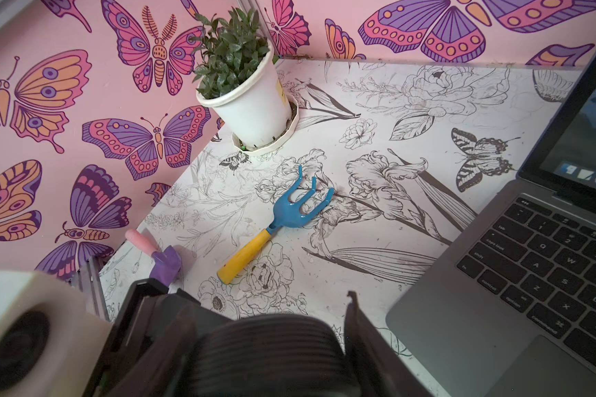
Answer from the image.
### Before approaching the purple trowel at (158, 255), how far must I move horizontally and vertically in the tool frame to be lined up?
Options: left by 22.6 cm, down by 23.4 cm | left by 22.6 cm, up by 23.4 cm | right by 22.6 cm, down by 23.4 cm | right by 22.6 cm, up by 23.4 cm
left by 22.6 cm, down by 23.4 cm

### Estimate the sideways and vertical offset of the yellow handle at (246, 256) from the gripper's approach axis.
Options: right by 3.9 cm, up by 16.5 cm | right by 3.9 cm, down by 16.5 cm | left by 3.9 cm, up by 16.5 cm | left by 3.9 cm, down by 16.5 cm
left by 3.9 cm, down by 16.5 cm

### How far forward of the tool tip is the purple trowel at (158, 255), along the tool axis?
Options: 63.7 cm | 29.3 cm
29.3 cm

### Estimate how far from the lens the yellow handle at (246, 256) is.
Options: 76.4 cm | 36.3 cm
36.3 cm

